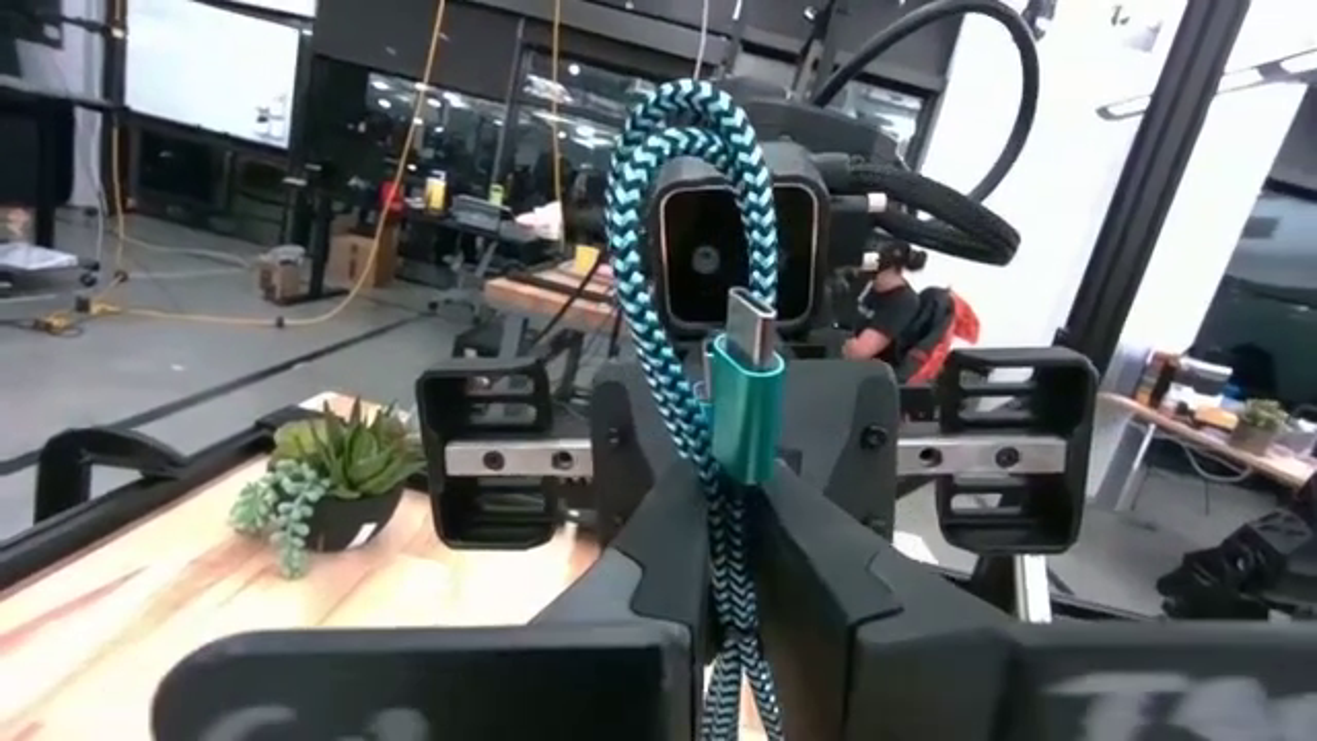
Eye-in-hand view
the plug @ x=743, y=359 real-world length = 3 centimetres
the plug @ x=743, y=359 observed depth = 9 centimetres
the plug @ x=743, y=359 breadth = 1 centimetre
